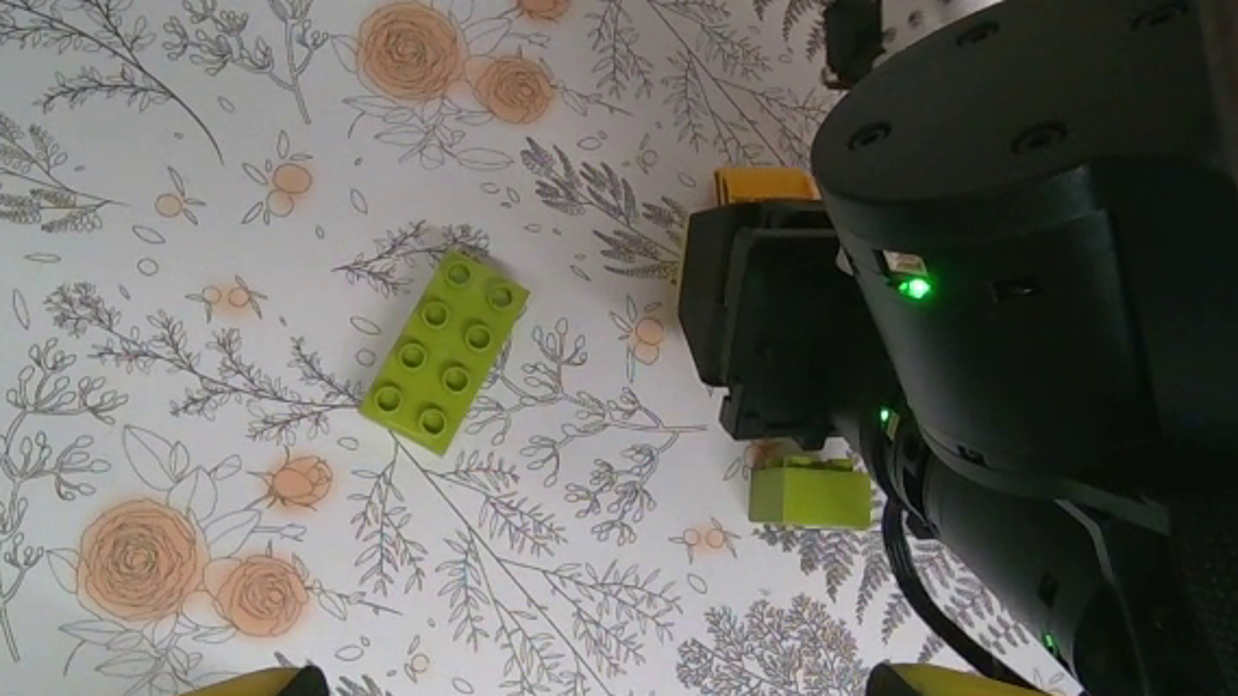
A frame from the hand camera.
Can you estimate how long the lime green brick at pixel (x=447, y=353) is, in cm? 6.4cm
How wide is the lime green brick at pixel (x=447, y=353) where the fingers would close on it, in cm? 3.2cm
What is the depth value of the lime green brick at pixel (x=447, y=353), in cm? 28.3cm
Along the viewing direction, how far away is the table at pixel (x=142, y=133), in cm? 29.4cm
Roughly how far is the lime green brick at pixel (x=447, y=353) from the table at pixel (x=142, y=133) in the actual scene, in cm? 13.4cm
